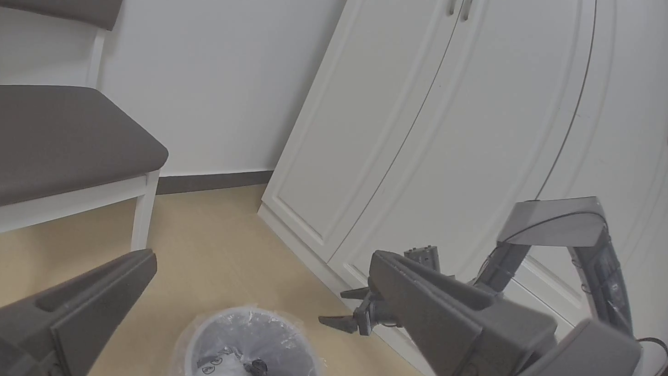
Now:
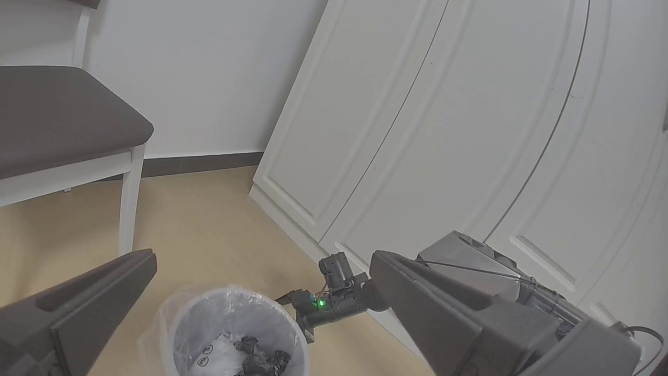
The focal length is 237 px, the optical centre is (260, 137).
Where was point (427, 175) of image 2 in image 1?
[435, 197]
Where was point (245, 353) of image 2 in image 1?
[253, 375]
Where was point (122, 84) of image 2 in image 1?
[135, 103]
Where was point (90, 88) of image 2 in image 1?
[105, 110]
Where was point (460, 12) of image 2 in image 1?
[468, 34]
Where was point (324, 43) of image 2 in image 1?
[333, 65]
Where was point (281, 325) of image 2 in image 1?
[289, 347]
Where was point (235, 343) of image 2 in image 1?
[245, 364]
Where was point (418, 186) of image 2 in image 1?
[427, 208]
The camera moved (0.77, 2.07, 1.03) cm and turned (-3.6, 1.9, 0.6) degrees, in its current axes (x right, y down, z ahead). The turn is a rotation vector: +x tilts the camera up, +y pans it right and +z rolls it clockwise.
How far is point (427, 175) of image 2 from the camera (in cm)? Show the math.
Match in image 1: (435, 197)
Lens distortion: too large to triangulate
Depth by eye ≈ 56.8 cm
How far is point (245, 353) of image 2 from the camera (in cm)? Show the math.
Match in image 1: (253, 375)
Lens distortion: too large to triangulate
Depth by eye ≈ 33.4 cm
